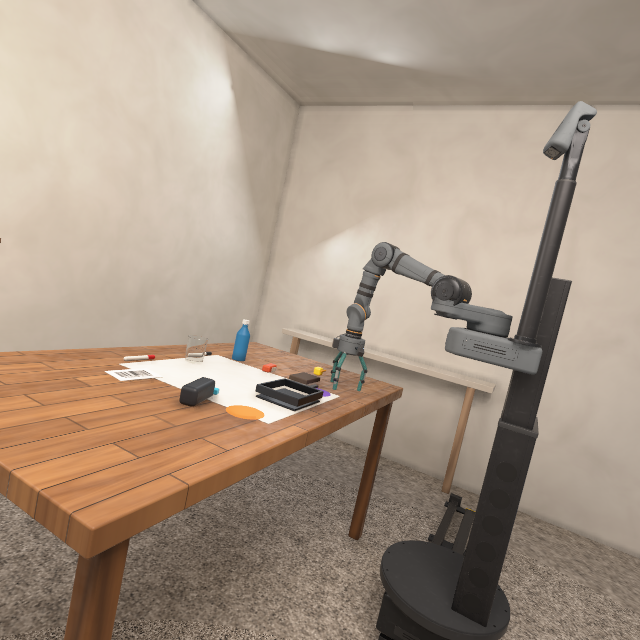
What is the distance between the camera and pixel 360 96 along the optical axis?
3126 millimetres

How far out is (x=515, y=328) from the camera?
274.5cm

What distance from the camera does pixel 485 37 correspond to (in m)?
2.18

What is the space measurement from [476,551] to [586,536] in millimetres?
1808

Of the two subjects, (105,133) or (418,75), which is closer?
(105,133)

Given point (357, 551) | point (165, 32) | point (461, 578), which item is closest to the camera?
point (461, 578)

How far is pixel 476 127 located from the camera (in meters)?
2.88

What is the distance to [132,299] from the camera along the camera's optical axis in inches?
98.62

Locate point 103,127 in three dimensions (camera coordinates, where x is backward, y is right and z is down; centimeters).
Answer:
(-212.1, -110.2, -97.9)

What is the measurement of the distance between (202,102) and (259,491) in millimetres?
2366

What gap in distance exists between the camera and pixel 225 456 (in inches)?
34.78

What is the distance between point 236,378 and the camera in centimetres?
151.1

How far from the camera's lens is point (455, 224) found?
2.93m

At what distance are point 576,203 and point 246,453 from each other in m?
2.65

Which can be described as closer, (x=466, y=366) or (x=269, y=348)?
(x=269, y=348)

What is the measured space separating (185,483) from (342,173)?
3.00 meters

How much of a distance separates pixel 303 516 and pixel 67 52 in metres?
2.47

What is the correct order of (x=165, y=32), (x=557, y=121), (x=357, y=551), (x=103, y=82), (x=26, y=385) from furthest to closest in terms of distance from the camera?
(x=557, y=121) > (x=165, y=32) > (x=103, y=82) > (x=357, y=551) > (x=26, y=385)

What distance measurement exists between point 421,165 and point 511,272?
1.01 m

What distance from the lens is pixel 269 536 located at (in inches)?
74.28

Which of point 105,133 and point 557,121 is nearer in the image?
point 105,133

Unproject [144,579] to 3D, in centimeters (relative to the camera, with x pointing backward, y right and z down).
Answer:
(-148.9, -62.7, 92.7)

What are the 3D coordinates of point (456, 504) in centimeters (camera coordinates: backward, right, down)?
(-252.0, 82.5, 111.6)
